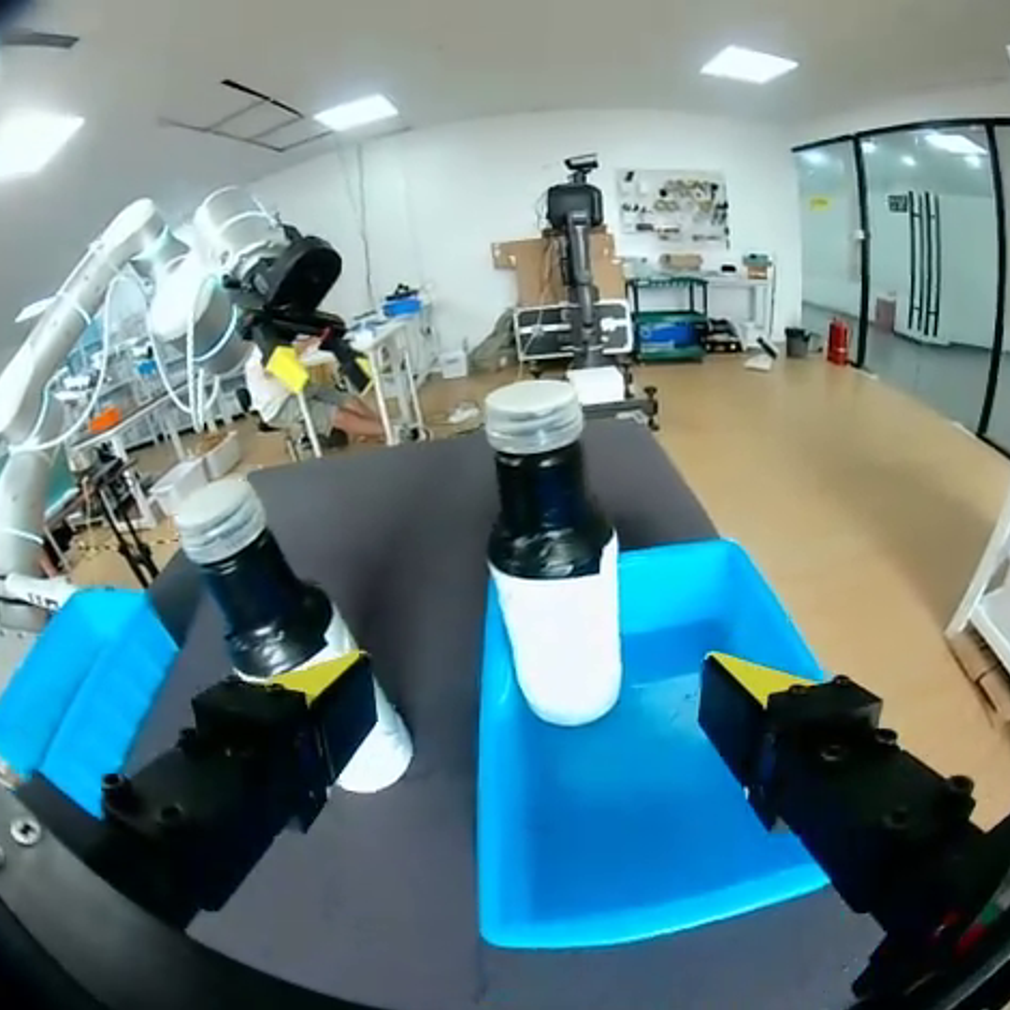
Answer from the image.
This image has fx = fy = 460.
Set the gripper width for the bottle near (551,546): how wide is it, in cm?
6.0
